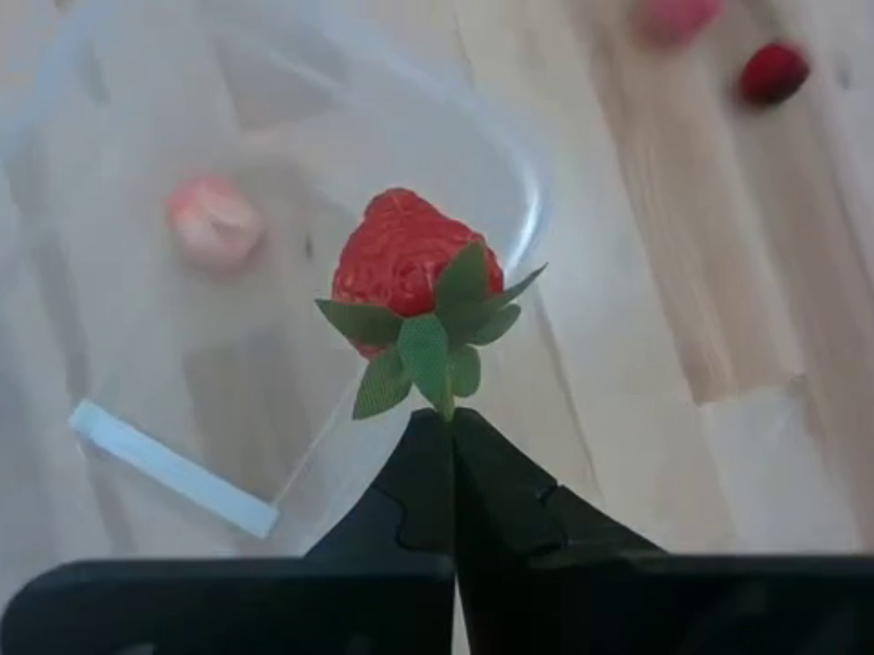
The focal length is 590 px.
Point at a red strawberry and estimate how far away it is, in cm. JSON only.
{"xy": [776, 71], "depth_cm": 21.2}
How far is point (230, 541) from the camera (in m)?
0.210
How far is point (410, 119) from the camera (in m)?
0.221
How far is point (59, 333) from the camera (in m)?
0.214
